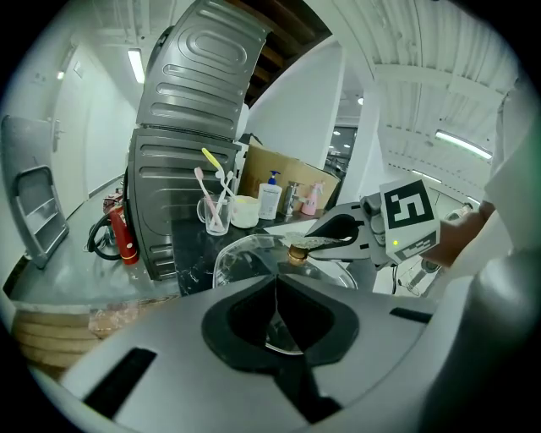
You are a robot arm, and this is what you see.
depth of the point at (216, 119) 50.3 centimetres.
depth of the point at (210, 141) 53.4 centimetres.
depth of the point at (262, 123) 168.6 centimetres.
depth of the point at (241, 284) 8.8 centimetres.
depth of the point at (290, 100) 128.7 centimetres.
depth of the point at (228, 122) 54.7 centimetres.
